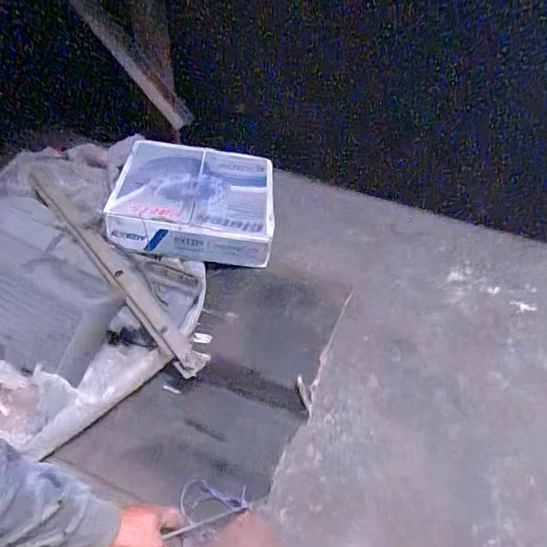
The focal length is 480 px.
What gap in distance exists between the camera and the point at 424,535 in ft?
2.247

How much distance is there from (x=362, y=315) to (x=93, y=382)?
522mm

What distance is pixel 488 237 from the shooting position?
1.165 metres

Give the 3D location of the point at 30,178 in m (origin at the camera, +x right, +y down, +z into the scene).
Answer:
(-0.580, -0.226, 1.140)

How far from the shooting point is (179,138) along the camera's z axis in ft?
4.184

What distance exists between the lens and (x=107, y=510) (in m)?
0.547

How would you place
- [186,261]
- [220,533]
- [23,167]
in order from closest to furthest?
[220,533]
[186,261]
[23,167]

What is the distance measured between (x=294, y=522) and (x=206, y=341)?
0.353 m

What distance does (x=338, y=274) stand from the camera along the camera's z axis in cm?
105.5

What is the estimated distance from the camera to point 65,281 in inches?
33.84

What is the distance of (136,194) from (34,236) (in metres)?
0.219

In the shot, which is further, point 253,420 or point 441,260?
point 441,260

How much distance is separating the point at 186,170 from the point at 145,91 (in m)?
0.234

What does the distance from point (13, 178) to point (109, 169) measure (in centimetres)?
22.0

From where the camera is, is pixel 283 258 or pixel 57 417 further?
pixel 283 258

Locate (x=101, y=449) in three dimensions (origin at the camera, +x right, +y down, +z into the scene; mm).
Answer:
(-273, 280, 760)

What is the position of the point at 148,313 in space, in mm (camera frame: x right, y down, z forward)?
(-223, 71, 850)

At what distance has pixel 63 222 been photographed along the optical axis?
101.2cm

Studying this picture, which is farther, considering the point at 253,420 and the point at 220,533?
the point at 253,420

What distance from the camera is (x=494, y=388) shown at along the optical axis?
2.840ft

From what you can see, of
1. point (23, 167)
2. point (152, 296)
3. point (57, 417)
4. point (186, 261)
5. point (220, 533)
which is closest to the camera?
point (220, 533)

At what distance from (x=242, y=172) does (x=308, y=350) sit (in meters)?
0.522

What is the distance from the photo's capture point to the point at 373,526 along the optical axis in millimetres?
696
